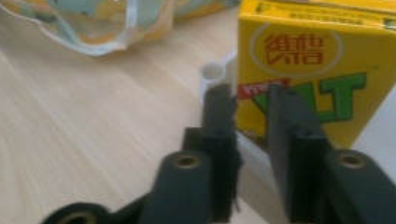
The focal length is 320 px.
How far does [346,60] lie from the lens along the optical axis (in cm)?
11.5

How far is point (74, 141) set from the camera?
0.712 feet

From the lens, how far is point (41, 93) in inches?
9.55

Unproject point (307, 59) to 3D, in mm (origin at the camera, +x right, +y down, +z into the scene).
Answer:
(42, -20, 119)

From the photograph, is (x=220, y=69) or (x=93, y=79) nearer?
(x=220, y=69)

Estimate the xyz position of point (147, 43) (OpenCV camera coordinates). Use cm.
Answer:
(-4.1, -5.6, 26.0)

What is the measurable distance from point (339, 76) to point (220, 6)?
0.169 m

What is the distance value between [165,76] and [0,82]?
0.416 feet

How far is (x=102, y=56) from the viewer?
0.842 ft

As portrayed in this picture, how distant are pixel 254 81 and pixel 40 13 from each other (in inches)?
7.55

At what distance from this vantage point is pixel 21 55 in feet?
0.874

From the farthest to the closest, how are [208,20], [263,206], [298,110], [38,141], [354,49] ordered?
[208,20] > [38,141] > [263,206] > [354,49] > [298,110]

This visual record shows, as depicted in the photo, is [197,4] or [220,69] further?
[197,4]

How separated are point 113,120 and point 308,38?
152 mm

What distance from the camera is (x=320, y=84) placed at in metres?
0.128

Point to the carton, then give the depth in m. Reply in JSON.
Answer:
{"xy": [328, 56], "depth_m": 0.115}

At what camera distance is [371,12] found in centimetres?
10.5

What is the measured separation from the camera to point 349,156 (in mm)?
71
